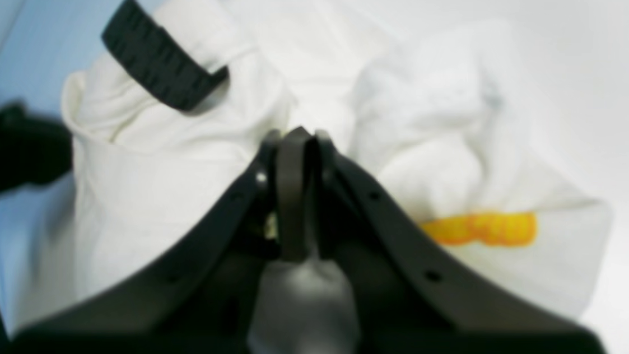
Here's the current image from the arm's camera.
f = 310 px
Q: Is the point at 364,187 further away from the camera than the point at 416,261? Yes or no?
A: Yes.
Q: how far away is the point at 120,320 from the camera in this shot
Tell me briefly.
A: 48mm, roughly.
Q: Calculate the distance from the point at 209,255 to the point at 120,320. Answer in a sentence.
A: It's about 19mm.
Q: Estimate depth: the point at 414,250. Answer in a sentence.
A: I'd say 65mm.
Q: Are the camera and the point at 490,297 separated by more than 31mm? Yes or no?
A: Yes.
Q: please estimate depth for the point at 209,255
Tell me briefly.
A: Estimated at 64mm.
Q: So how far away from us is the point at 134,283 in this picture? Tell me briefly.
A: Estimated at 57mm.
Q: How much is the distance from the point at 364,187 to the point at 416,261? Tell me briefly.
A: About 30mm, straight-line.
